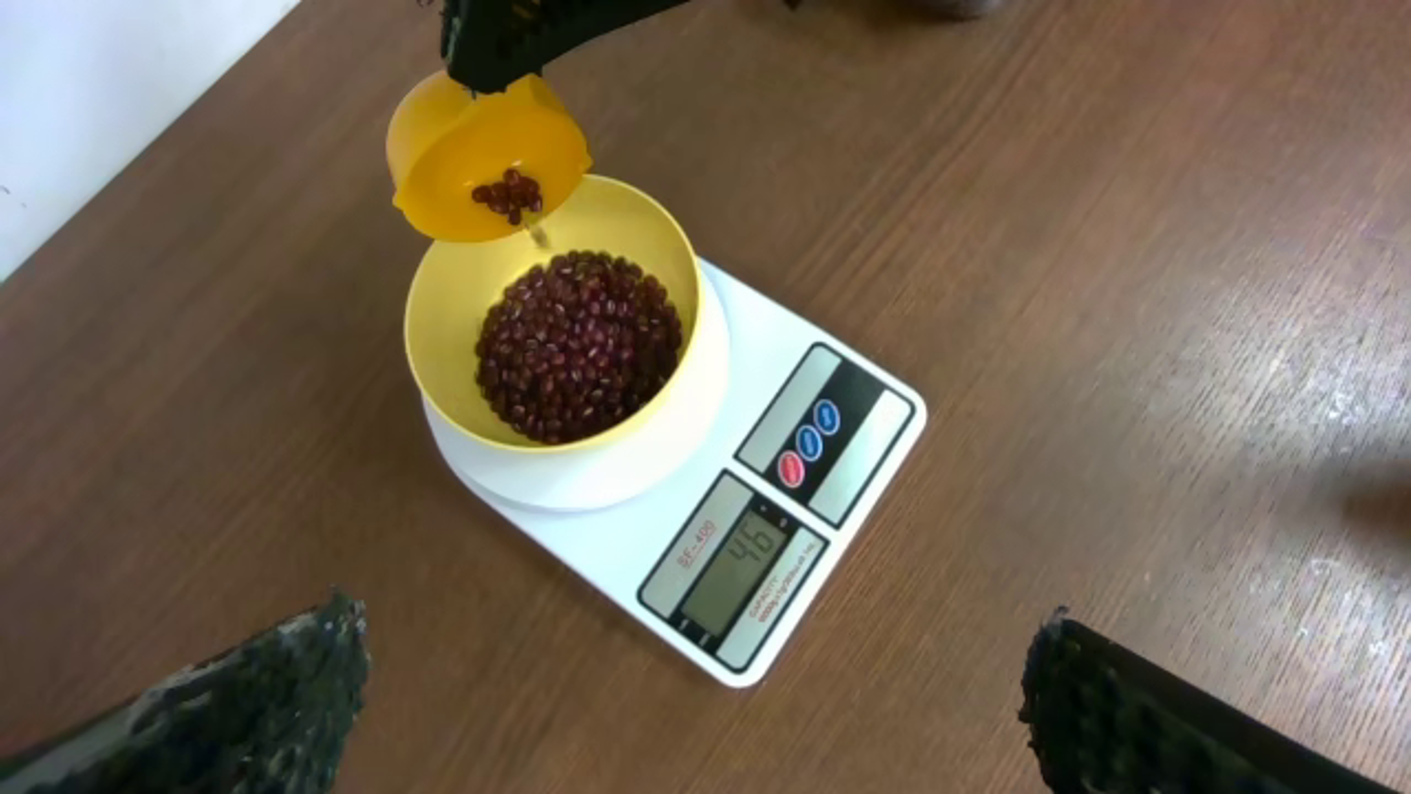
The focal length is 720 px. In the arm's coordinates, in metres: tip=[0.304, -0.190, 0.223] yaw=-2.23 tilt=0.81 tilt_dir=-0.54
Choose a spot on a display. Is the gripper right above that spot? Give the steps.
Display: at (752, 550)
Going straight down, the gripper lands at: (771, 657)
Offset right in the picture ≈ -0.007 m
Offset up in the picture ≈ 0.044 m
Picture right, in the arm's axes = (cos(yaw), sin(yaw)) = (cos(-2.23), sin(-2.23)) = (-0.612, -0.790)
Picture up, in the arm's axes = (-sin(yaw), cos(yaw)) = (0.790, -0.612)
Move = offset right × picture right + offset up × picture up = -0.007 × (-0.612, -0.790) + 0.044 × (0.790, -0.612) = (0.039, -0.021) m
Goal = tip + move = (0.304, -0.190) + (0.039, -0.021) = (0.343, -0.211) m
Length of the move = √(0.039² + (-0.021)²) = 0.044 m
Lined up (within 0.02 m)? 0.044 ≥ 0.02, so no
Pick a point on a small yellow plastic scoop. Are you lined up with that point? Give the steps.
Small yellow plastic scoop: at (464, 135)
Going straight down, the gripper lands at: (771, 657)
Offset right in the picture ≈ -0.083 m
Offset up in the picture ≈ 0.150 m
Picture right, in the arm's axes = (cos(yaw), sin(yaw)) = (cos(-2.23), sin(-2.23)) = (-0.612, -0.790)
Picture up, in the arm's axes = (-sin(yaw), cos(yaw)) = (0.790, -0.612)
Move = offset right × picture right + offset up × picture up = -0.083 × (-0.612, -0.790) + 0.150 × (0.790, -0.612) = (0.169, -0.026) m
Goal = tip + move = (0.304, -0.190) + (0.169, -0.026) = (0.473, -0.216) m
Length of the move = √(0.169² + (-0.026)²) = 0.171 m
Lined up (within 0.02 m)? 0.171 ≥ 0.02, so no
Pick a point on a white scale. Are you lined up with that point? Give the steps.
White scale: at (702, 517)
Going straight down, the gripper lands at: (771, 657)
Offset right in the picture ≈ -0.028 m
Offset up in the picture ≈ 0.058 m
Picture right, in the arm's axes = (cos(yaw), sin(yaw)) = (cos(-2.23), sin(-2.23)) = (-0.612, -0.790)
Picture up, in the arm's axes = (-sin(yaw), cos(yaw)) = (0.790, -0.612)
Move = offset right × picture right + offset up × picture up = -0.028 × (-0.612, -0.790) + 0.058 × (0.790, -0.612) = (0.063, -0.013) m
Goal = tip + move = (0.304, -0.190) + (0.063, -0.013) = (0.367, -0.203) m
Length of the move = √(0.063² + (-0.013)²) = 0.064 m
Lined up (within 0.02 m)? 0.064 ≥ 0.02, so no
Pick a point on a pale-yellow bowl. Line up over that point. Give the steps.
Pale-yellow bowl: at (609, 219)
Going straight down, the gripper lands at: (771, 657)
Offset right in the picture ≈ -0.063 m
Offset up in the picture ≈ 0.180 m
Picture right, in the arm's axes = (cos(yaw), sin(yaw)) = (cos(-2.23), sin(-2.23)) = (-0.612, -0.790)
Picture up, in the arm's axes = (-sin(yaw), cos(yaw)) = (0.790, -0.612)
Move = offset right × picture right + offset up × picture up = -0.063 × (-0.612, -0.790) + 0.180 × (0.790, -0.612) = (0.181, -0.060) m
Goal = tip + move = (0.304, -0.190) + (0.181, -0.060) = (0.485, -0.250) m
Length of the move = √(0.181² + (-0.060)²) = 0.191 m
Lined up already (within 0.02 m)? 0.191 ≥ 0.02, so no
